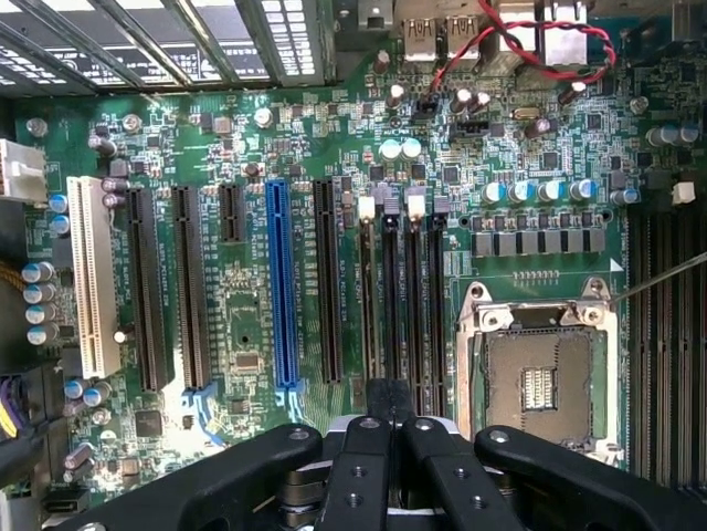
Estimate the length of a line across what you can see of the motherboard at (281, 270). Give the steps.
Actual size ≈ 26.6 cm
Edge pixels: (53, 286), (627, 247)
Size in pixels = sqrt((627 - 53)^2 + (286 - 247)^2) = 575 px
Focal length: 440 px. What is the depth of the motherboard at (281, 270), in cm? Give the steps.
Distance from the camera = focal length * actual size / size in pixels = 440 * 26.6 / 575 = 20.4 cm
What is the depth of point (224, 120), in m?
0.194
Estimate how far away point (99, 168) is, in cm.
19.4
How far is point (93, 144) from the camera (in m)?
0.184
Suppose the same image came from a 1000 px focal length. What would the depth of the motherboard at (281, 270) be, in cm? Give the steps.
Distance from the camera = focal length * actual size / size in pixels = 1000 * 26.6 / 575 = 46.3 cm
